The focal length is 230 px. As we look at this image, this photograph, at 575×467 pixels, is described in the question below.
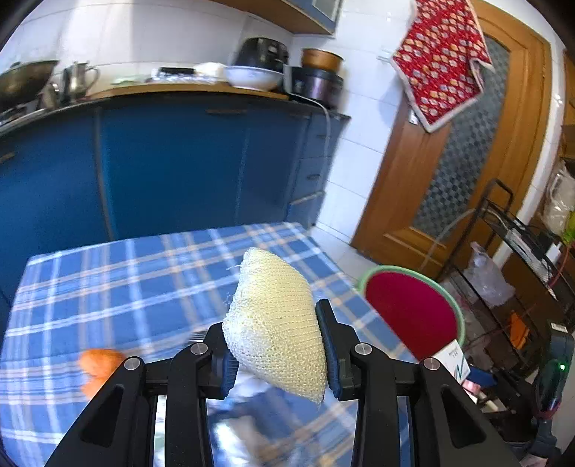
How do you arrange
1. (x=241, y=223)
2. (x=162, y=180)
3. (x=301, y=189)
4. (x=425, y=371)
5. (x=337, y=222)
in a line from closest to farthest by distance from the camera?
(x=425, y=371)
(x=162, y=180)
(x=241, y=223)
(x=301, y=189)
(x=337, y=222)

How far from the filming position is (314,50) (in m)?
0.892

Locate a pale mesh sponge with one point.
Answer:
(276, 322)

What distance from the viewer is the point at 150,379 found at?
0.187ft

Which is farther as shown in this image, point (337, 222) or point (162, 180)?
point (337, 222)

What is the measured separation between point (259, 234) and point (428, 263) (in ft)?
3.832

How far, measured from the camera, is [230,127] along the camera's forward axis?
63.7 centimetres

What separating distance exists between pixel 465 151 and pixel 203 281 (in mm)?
1286

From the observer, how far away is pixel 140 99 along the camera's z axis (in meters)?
0.367

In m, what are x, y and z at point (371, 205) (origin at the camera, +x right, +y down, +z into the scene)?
(0.492, -0.169, 1.281)

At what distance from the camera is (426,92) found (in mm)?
812

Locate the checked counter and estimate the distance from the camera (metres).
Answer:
(103, 289), 0.238 metres

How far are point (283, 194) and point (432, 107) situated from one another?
2.919 feet

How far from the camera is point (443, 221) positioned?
1075 mm

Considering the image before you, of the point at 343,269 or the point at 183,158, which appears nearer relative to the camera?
the point at 183,158

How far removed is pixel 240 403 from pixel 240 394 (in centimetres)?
1.0

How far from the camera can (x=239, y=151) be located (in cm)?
71.9

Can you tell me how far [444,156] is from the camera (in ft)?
3.105

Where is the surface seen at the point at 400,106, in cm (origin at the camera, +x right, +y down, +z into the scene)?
(60.0, -68.4, 98.0)
